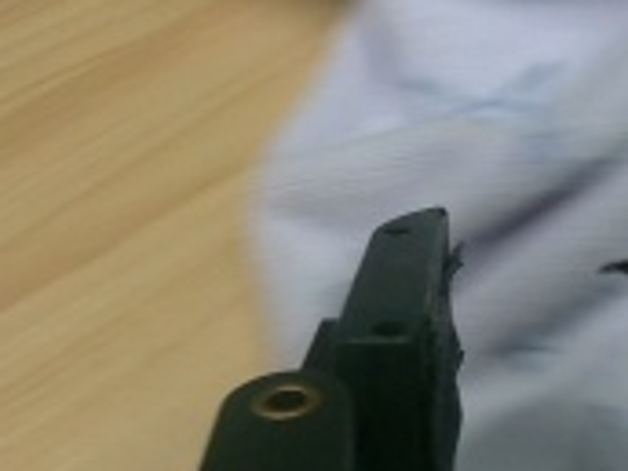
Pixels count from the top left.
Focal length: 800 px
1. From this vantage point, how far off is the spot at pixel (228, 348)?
15.1 centimeters
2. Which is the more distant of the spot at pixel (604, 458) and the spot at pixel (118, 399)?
the spot at pixel (118, 399)
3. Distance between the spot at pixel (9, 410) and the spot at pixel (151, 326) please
2.8 centimeters
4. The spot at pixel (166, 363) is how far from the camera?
15.3 centimeters
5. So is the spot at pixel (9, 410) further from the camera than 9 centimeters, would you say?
yes
